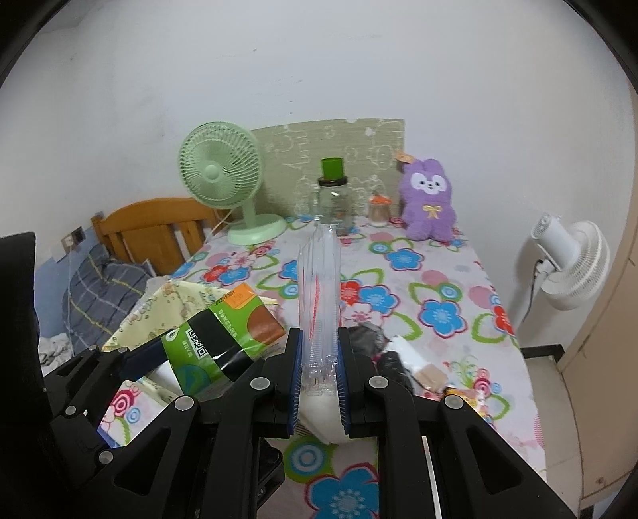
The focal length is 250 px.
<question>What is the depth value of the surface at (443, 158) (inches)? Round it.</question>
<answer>Maybe 22 in.</answer>
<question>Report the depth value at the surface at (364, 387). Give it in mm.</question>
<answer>About 76 mm from the camera.</answer>
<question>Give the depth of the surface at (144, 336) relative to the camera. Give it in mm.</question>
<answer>I'd estimate 275 mm.</answer>
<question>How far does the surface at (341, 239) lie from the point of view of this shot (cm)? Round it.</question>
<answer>58 cm, roughly.</answer>
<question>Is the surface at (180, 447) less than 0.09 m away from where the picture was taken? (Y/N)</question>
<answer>Y</answer>
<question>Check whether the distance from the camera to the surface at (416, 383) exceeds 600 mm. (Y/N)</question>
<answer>N</answer>
